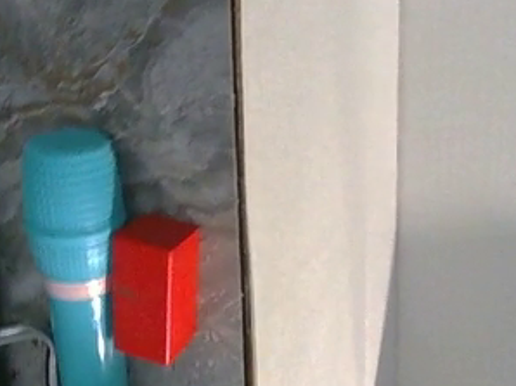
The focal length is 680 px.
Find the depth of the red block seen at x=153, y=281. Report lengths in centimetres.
In camera coordinates, the red block seen at x=153, y=281 has a depth of 29.5 centimetres.
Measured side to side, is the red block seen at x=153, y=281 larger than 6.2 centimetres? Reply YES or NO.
NO
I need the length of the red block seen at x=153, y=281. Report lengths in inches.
The maximum extent of the red block seen at x=153, y=281 is roughly 2.6 inches.
